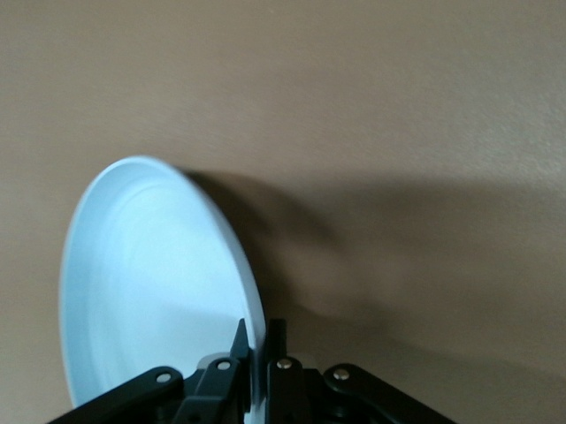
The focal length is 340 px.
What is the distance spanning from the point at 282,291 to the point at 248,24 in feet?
0.485

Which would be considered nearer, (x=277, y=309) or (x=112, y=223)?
(x=277, y=309)

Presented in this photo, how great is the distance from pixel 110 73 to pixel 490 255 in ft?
0.862

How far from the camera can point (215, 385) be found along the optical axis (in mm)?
106

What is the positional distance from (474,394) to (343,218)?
95mm

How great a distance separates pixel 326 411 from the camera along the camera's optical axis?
10.7 centimetres

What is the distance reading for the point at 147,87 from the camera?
0.227 meters

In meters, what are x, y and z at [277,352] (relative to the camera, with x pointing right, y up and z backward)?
(-0.003, -0.053, -0.129)

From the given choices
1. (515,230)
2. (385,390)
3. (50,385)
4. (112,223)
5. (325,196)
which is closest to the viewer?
(385,390)

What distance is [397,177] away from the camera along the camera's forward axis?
0.155 m

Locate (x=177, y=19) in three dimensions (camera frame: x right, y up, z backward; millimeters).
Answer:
(-67, 120, -210)

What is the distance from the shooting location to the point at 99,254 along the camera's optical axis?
22.6cm

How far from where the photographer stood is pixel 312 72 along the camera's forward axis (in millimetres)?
170

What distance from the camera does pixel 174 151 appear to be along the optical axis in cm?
21.9

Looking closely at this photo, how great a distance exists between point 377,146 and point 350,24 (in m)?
0.059

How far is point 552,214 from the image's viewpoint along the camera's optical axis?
128 millimetres

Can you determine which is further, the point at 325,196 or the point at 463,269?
the point at 325,196

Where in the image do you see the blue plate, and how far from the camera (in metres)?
(151, 283), 0.209 metres
